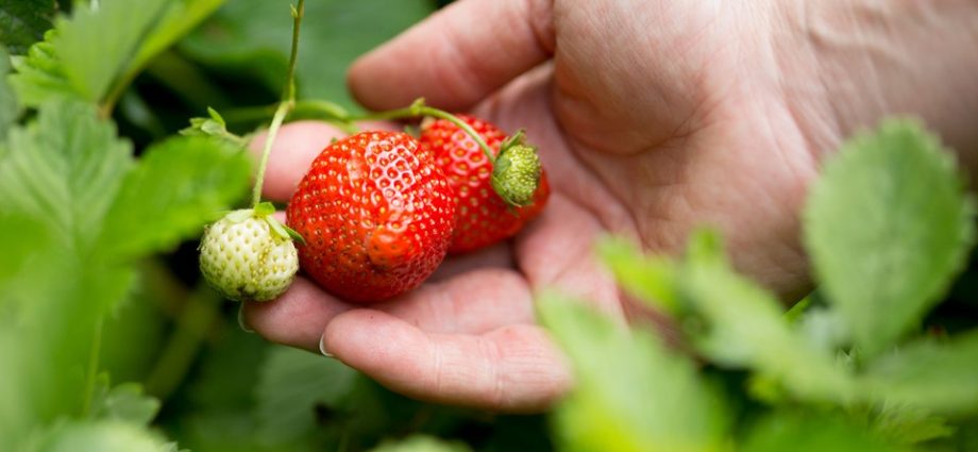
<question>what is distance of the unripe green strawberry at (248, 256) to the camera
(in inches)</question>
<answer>I'd estimate 11.3 in.</answer>
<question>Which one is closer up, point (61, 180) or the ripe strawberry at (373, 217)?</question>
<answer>Point (61, 180) is nearer the lens.</answer>
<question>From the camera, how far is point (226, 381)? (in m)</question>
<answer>It's about 0.390 m away.</answer>
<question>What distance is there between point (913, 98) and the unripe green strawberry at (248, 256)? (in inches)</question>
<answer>Looks like 5.6 in.</answer>
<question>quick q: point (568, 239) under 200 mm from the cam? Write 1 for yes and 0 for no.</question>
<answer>0</answer>
